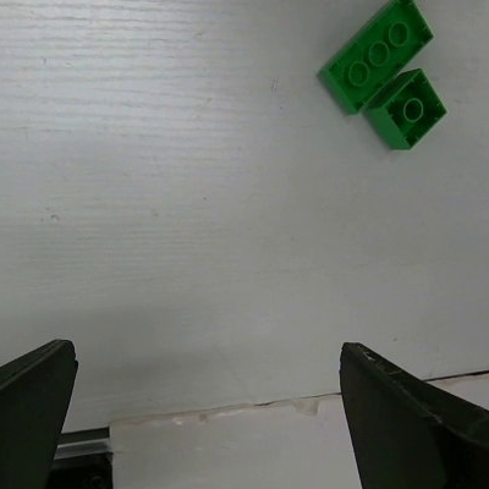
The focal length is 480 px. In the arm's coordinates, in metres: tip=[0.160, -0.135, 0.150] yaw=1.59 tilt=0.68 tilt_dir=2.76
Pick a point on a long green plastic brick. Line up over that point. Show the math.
Long green plastic brick: pixel (395, 36)
Where the gripper would land: (141, 264)
Offset right in the picture ≈ 0.147 m
Offset up in the picture ≈ 0.128 m
Picture right, in the arm's axes = (cos(yaw), sin(yaw)) = (cos(1.59), sin(1.59)) = (-0.019, 1.000)
Picture up, in the arm's axes = (-sin(yaw), cos(yaw)) = (-1.000, -0.019)
Move = offset right × picture right + offset up × picture up = 0.147 × (-0.019, 1.000) + 0.128 × (-1.000, -0.019) = (-0.131, 0.145) m
New position = tip + move = (0.160, -0.135) + (-0.131, 0.145) = (0.029, 0.010) m
Length of the move = √((-0.131)² + 0.145²) = 0.195 m
Lined up already (within 0.02 m)? 0.195 ≥ 0.02, so no
